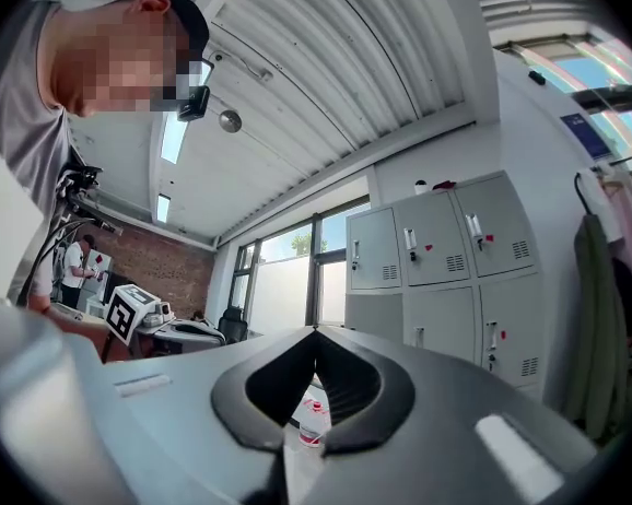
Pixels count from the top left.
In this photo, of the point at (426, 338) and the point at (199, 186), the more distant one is the point at (199, 186).
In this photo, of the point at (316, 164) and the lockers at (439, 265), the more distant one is the point at (316, 164).
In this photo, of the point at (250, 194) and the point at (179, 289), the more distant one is the point at (179, 289).
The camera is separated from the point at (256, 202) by 2.6 meters.
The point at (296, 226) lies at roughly 2.7 meters from the camera.
